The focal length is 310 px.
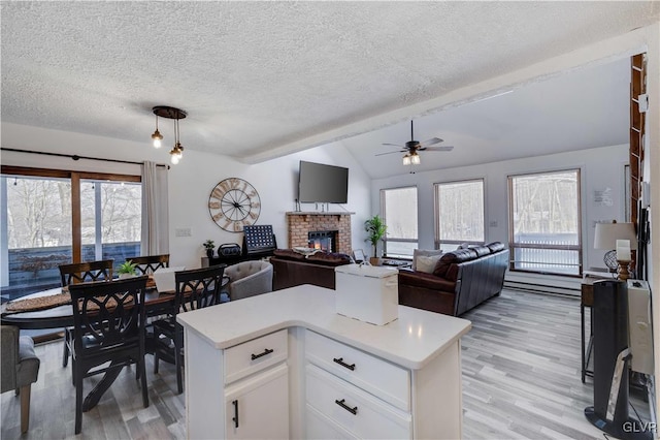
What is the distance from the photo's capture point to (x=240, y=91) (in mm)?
2695

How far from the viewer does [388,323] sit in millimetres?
1428

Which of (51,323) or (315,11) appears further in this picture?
(51,323)

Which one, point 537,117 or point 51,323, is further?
point 537,117

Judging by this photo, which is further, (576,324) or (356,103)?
(576,324)

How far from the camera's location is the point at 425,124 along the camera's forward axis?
5688 millimetres

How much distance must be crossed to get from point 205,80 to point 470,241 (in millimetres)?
5992

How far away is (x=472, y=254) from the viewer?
3857 mm

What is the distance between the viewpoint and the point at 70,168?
3.90m

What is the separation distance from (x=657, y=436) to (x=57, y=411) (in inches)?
151

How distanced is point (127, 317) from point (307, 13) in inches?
93.5

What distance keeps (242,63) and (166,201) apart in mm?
3177

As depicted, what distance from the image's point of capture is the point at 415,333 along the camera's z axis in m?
1.31

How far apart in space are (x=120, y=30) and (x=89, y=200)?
3183mm

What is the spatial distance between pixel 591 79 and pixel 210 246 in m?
5.87

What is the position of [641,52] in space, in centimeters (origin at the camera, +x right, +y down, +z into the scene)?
(195, -105, 193)

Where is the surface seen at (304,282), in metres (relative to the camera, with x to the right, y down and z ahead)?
(-0.36, 0.89, 4.37)

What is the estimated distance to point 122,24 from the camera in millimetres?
1722

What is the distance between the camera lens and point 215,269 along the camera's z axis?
2602mm

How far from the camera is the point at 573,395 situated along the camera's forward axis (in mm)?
2309

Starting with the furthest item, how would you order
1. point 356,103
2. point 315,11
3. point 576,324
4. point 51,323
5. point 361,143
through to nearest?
point 361,143 > point 576,324 > point 356,103 > point 51,323 > point 315,11

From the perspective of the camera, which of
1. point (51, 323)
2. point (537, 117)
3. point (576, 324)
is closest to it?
point (51, 323)

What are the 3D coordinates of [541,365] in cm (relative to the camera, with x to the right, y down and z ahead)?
(191, 131, 278)
